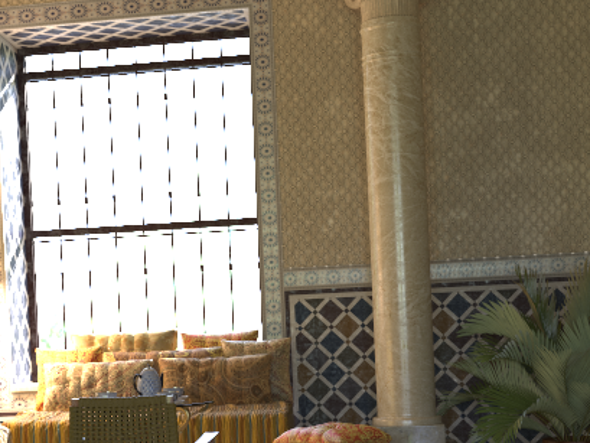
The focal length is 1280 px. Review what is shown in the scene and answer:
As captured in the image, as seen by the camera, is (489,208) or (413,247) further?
(489,208)

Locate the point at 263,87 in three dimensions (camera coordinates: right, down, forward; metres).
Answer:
(-0.35, -1.42, 13.89)

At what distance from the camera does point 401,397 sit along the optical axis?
12.7 m

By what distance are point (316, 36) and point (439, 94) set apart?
1421 mm

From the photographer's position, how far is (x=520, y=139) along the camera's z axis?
1372cm

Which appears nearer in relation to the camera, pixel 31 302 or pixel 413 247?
pixel 413 247

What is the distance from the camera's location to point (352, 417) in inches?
535

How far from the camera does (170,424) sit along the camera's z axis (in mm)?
7256

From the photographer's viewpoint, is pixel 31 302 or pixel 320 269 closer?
pixel 320 269

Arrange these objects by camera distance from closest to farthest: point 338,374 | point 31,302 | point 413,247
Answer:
1. point 413,247
2. point 338,374
3. point 31,302

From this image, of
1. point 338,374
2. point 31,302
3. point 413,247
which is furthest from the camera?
point 31,302

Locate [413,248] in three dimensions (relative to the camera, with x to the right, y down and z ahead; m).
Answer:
(1.14, 0.28, 12.79)

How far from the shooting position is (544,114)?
13728mm

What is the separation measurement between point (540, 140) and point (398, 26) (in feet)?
6.56

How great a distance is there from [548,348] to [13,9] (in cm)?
675

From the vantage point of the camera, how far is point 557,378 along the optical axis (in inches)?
462

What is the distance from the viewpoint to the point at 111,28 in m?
14.4

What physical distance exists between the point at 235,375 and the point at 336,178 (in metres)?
2.42

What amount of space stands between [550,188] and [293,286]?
280 cm

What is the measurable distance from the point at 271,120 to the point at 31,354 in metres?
3.95

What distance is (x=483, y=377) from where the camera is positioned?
12346 mm

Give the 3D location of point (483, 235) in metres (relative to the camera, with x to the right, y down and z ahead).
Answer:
(1.94, 0.17, 13.67)

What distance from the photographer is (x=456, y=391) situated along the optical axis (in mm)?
13546
